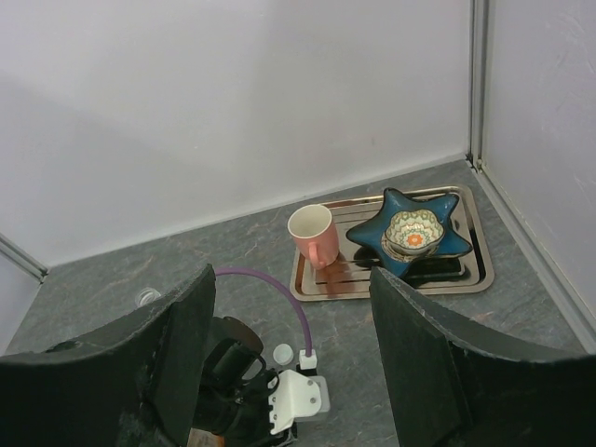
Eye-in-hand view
Toward the white cap near x=282, y=353, the pink mug must move in the image in this vertical direction: down.
Since the patterned bowl near x=414, y=232 won't move, the white cap near x=282, y=353 must go to the right in the image to meet it.
In image terms, the vertical direction the white cap near x=282, y=353 must move to reach the metal tray near x=468, y=274 is up.
For the metal tray near x=468, y=274 to get to the pink mug, it must be dragged across the image to the left.
Sliding the blue star-shaped dish near x=367, y=233 over to the white cap near x=282, y=353 would move it in the image in this vertical direction: down.
